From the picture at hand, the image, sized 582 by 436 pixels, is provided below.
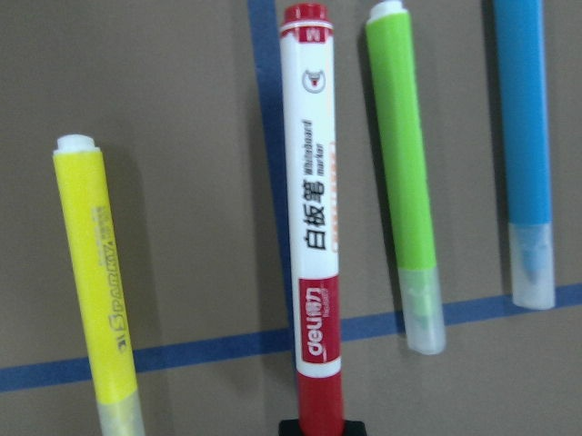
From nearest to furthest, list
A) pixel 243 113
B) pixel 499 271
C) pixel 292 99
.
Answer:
pixel 292 99, pixel 243 113, pixel 499 271

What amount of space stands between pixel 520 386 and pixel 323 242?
0.14m

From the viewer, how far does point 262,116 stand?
16.1 centimetres

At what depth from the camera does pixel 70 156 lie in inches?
5.66

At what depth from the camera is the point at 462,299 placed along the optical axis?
0.18 meters

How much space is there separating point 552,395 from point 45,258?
8.96 inches

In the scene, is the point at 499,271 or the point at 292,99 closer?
the point at 292,99

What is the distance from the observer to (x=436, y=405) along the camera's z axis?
188 mm

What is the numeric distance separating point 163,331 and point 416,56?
148mm

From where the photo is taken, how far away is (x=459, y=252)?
0.18 metres

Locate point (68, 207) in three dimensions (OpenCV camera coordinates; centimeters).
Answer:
(-7.7, -0.4, 14.7)

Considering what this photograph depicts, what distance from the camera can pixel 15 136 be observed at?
0.15 m

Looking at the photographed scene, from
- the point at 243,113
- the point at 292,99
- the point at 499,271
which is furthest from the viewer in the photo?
the point at 499,271

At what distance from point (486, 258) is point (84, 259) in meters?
0.16

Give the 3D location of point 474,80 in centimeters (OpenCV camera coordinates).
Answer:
(7.2, -5.5, 16.7)

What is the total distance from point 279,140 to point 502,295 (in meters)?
0.12

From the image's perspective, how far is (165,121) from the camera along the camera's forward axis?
15.8cm

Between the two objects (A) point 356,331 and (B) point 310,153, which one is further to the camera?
(A) point 356,331

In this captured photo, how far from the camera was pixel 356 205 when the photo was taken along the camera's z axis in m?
0.17

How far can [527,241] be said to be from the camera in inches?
6.63

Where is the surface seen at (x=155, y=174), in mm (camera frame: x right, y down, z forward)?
(-52, -17, 161)

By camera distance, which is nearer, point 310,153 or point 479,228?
point 310,153

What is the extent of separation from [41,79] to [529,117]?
180mm
